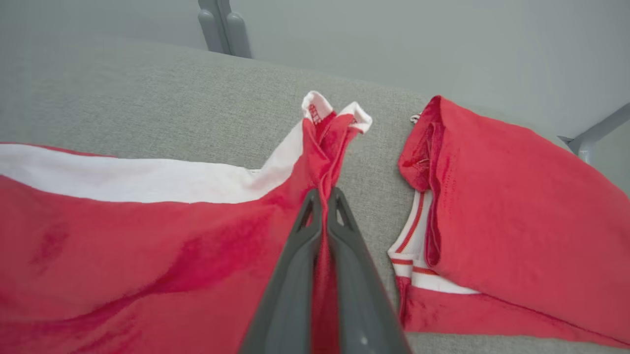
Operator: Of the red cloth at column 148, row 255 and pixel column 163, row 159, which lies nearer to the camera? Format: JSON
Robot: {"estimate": "red cloth at column 148, row 255"}
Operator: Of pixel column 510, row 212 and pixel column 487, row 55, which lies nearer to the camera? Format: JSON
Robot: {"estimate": "pixel column 510, row 212"}
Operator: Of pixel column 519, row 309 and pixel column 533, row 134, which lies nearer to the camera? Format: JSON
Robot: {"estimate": "pixel column 519, row 309"}
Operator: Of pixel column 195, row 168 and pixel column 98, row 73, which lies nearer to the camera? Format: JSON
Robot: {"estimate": "pixel column 195, row 168"}
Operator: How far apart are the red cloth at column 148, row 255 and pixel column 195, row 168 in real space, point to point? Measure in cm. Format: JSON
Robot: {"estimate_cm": 7.0}
